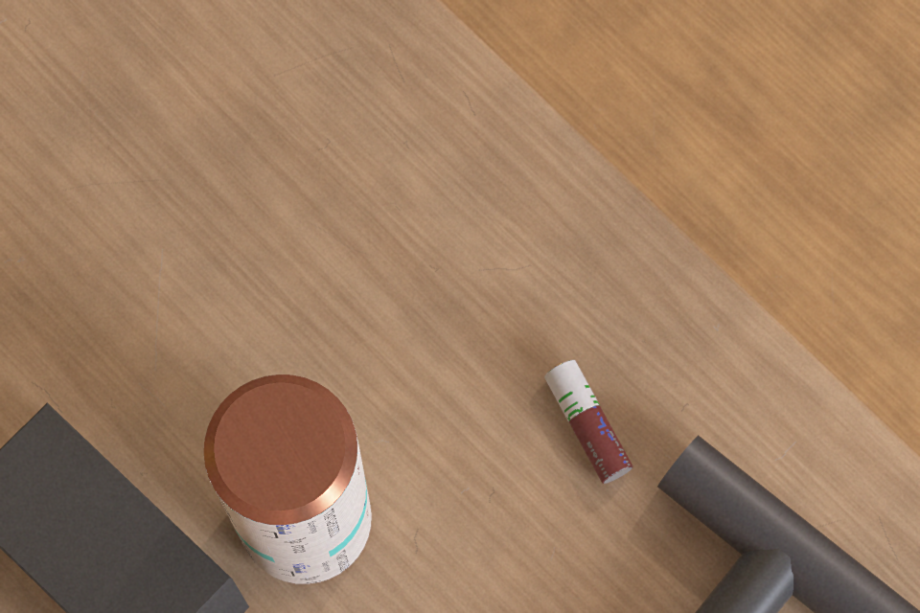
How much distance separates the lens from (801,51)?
1.901 m

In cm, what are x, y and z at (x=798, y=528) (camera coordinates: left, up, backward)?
(-13.2, -8.7, -84.0)

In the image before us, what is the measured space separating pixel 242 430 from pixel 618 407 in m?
0.198

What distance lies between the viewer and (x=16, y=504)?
79.5 cm

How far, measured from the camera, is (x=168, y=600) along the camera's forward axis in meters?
0.785

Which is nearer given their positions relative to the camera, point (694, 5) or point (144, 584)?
point (144, 584)

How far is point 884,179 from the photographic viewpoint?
6.125 feet

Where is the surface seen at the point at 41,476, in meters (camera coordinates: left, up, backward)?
(0.155, -0.063, -0.798)

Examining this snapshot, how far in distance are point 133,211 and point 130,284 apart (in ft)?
0.106

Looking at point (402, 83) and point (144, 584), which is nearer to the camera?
point (144, 584)

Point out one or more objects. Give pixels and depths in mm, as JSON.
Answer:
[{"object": "battery", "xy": [588, 421], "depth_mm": 863}]

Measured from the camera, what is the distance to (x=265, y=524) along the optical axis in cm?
73.5

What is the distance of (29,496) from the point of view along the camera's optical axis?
2.612 ft

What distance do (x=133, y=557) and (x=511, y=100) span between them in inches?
10.33

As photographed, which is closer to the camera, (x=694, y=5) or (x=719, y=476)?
(x=719, y=476)

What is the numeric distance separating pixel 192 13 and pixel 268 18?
0.033 meters

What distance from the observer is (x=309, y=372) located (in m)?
0.883

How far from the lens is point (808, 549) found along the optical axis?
2.743 feet
